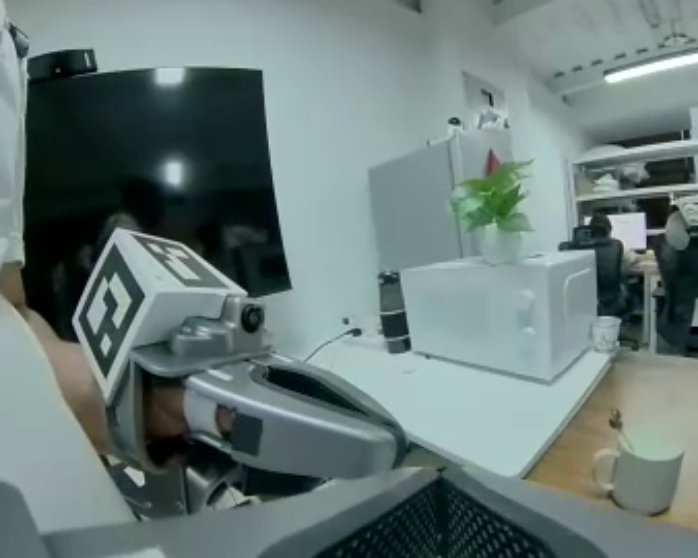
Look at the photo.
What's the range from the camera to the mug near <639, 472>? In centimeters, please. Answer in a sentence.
The range from the camera to the mug near <639, 472> is 20.0 centimeters.
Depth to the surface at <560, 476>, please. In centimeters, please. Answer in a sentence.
Measured from the camera, the surface at <560, 476> is 31.4 centimeters away.
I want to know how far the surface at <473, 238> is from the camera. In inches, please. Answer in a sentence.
From where the picture was taken, the surface at <473, 238> is about 43.8 inches away.
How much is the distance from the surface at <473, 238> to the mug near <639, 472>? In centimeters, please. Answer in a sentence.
The direct distance between the surface at <473, 238> and the mug near <639, 472> works out to 99.7 centimeters.
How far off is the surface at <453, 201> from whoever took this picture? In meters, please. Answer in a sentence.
Relative to the camera, the surface at <453, 201> sits at a depth of 0.517 meters.
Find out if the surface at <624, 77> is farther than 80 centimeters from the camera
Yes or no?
yes
